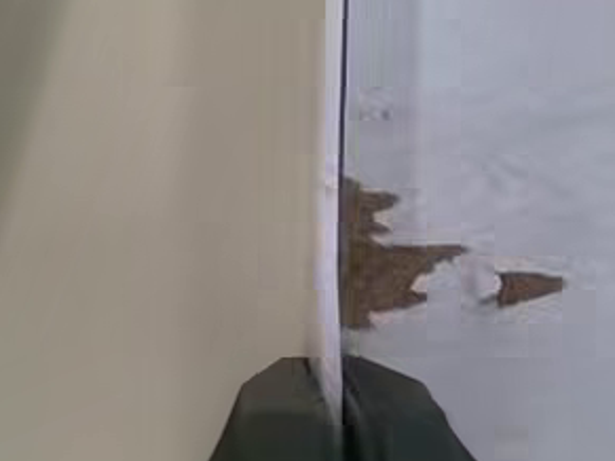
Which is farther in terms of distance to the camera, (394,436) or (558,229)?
(558,229)

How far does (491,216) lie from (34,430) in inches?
2.79

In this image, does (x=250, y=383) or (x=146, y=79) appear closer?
(x=250, y=383)

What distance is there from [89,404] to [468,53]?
2.89 inches

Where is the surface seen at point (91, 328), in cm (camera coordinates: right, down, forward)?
(-3.1, 1.4, 11.9)

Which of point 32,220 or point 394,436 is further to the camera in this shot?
point 32,220

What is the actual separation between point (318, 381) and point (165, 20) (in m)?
0.07

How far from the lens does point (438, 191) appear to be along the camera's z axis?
118mm

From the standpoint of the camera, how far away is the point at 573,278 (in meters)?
0.12

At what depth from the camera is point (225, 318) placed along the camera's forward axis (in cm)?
12.0

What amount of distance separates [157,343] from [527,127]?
0.06m

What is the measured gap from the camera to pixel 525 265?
0.381 ft

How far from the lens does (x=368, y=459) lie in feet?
0.23

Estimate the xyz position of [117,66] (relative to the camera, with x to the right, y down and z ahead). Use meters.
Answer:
(-0.029, -0.024, 0.127)

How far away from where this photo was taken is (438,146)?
11.9cm

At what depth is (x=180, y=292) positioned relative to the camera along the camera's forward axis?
12.1 cm

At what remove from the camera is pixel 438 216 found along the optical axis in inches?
4.60

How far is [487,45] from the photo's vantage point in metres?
0.12

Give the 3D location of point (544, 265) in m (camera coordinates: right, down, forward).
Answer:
(0.032, 0.005, 0.116)

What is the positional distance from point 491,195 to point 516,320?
0.02 metres

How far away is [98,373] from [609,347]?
0.234 feet
